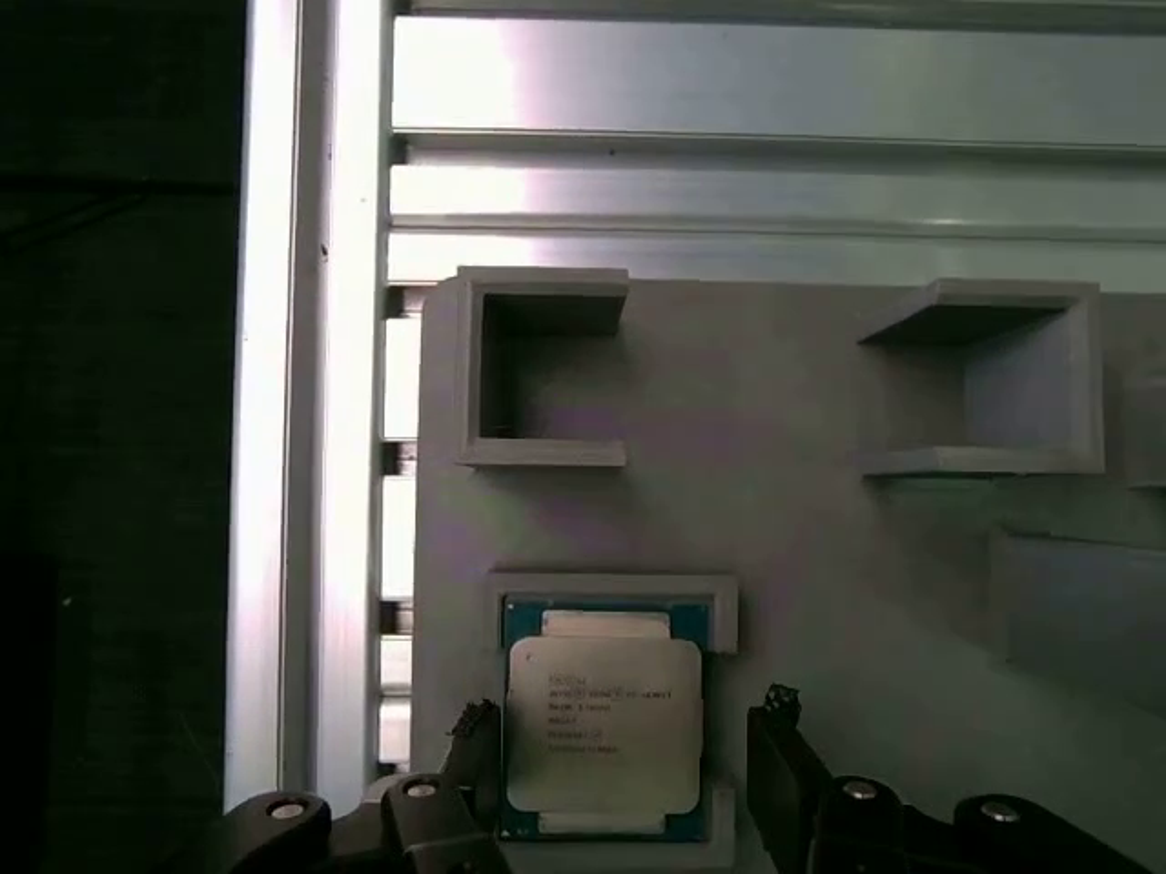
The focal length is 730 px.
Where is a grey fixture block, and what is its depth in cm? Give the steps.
Pixel: (986, 365)
Endpoints: (879, 378), (1099, 374)
Apparent size = √((1099 - 879)² + (378 - 374)²) = 220 px
Real size ≈ 4.7 cm
Distance = focal length × real size / apparent size = 730 × 4.7 / 220 = 15.6 cm
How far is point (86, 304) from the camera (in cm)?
102.3
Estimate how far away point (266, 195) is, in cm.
18.2
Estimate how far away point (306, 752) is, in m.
0.180
